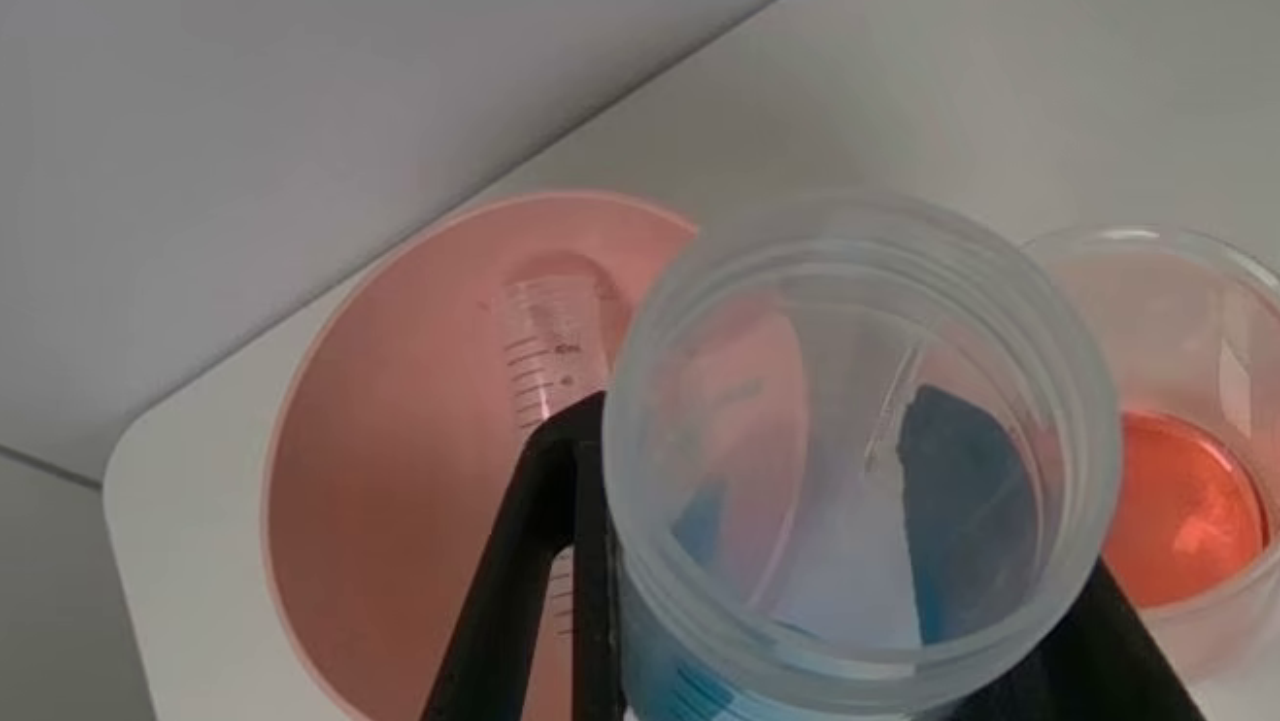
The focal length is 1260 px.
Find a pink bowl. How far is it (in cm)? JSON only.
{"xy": [397, 442], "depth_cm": 37.0}
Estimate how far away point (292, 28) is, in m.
0.35
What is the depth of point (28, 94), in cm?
32.9
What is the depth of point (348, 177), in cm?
40.6
